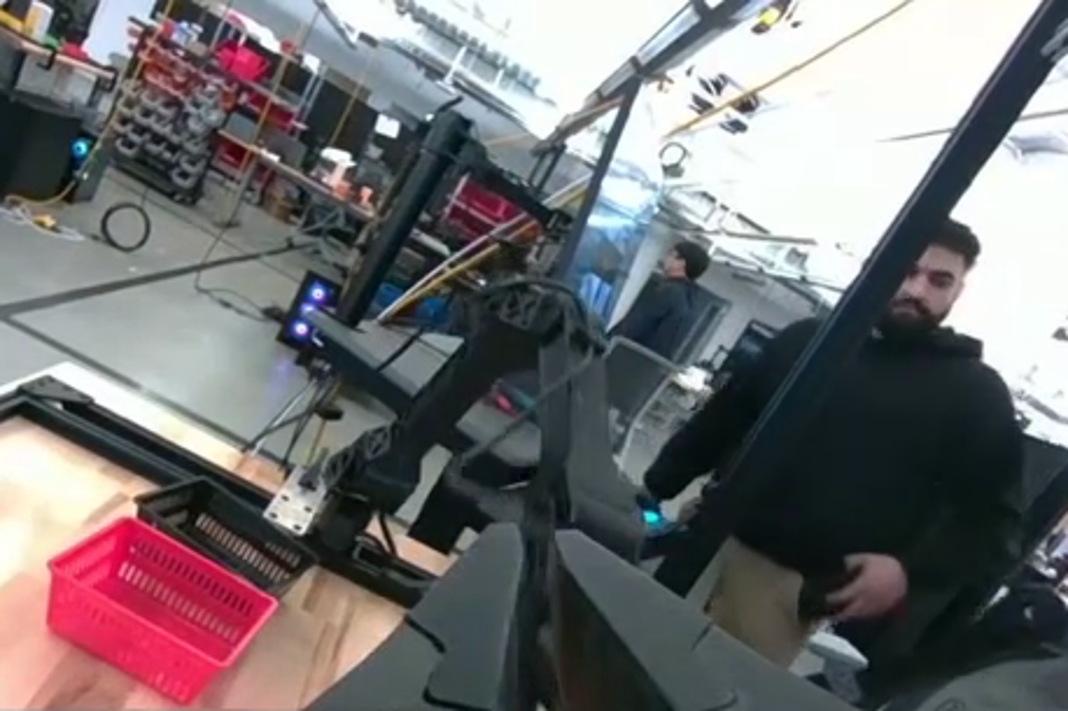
- Say the black basket at (199,511) is blown rightward. Does it drift toward the edge or the middle of the image?
- the middle
- Drag the red basket at (131,628) horizontally toward the nearest side edge of the frame. Which of its sides is at the front, left or right?
- left
